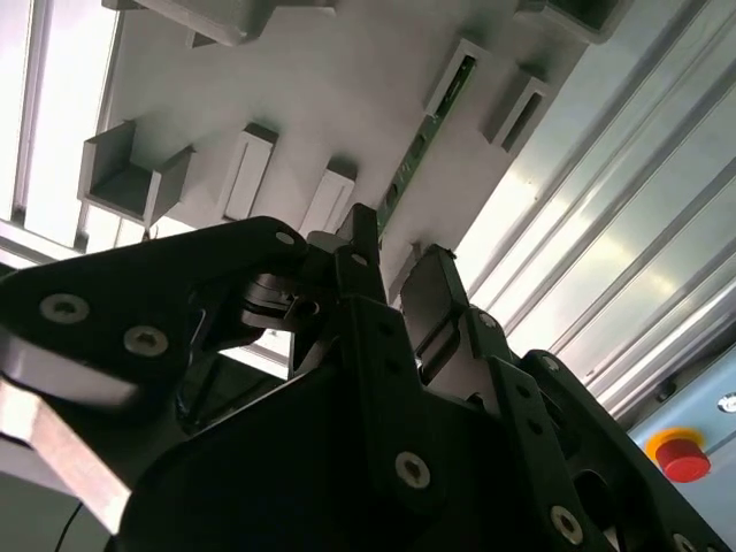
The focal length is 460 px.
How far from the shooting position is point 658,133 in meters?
0.240

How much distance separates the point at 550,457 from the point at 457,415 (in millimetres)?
18

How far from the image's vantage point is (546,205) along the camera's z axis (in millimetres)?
264

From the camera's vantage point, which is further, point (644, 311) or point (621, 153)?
point (644, 311)

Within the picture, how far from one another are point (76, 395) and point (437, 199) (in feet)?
0.714

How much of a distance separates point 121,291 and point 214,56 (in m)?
0.188

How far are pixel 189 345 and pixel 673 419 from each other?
34.0cm

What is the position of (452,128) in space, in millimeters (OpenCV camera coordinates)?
(45, -75, 236)

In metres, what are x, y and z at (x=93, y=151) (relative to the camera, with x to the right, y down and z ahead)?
(-0.131, -0.058, 0.216)

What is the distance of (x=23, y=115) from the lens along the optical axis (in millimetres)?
252

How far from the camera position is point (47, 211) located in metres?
0.283

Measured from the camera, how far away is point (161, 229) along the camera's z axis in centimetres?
28.9

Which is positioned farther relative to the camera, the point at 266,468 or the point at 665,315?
the point at 665,315

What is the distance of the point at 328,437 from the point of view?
0.239 feet

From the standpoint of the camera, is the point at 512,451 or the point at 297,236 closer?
the point at 512,451

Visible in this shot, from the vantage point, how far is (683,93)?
9.01 inches

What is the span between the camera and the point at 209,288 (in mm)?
89

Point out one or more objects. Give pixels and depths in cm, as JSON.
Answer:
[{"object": "ram", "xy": [421, 132], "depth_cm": 23.7}]
